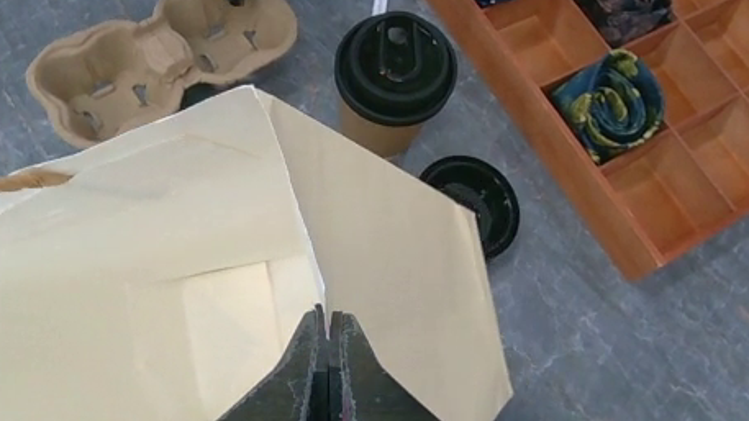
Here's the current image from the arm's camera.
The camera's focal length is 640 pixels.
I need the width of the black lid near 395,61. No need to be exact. About 0.09 metres.
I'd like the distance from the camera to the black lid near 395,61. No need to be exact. About 0.45 metres.
